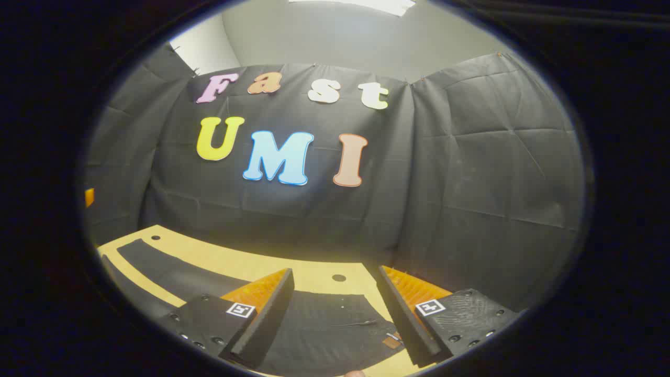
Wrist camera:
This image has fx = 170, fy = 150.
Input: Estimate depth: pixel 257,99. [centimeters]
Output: Roughly 80.5 cm
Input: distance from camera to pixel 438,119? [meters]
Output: Roughly 0.639 m
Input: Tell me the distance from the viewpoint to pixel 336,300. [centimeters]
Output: Roughly 46.0 cm
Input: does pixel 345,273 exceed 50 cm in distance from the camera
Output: Yes
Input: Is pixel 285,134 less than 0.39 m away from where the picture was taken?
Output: No
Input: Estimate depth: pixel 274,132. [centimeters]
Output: Roughly 83.0 cm
